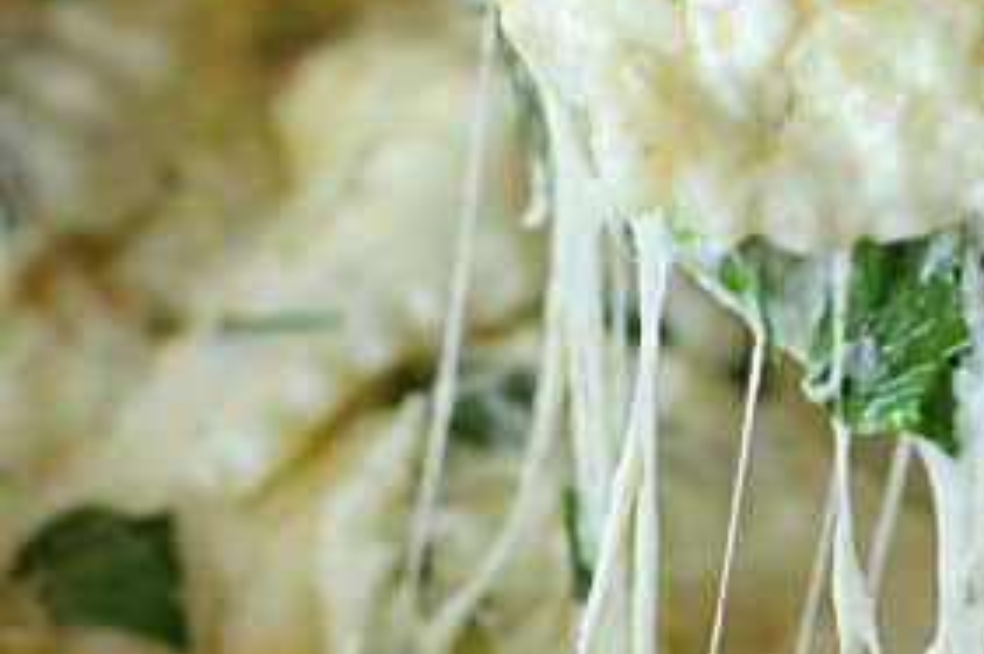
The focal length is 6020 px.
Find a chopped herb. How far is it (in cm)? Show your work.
Location: (877, 323)
Edge pixels: (684, 267), (968, 354)
Apparent size = sqrt((968 - 684)**2 + (354 - 267)**2) = 297 px
True size ~ 1.8 cm
Depth = focal length * true size / apparent size = 6020 * 1.8 / 297 = 36.5 cm
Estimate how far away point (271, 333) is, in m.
0.437
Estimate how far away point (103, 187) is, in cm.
45.6
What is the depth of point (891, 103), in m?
0.350
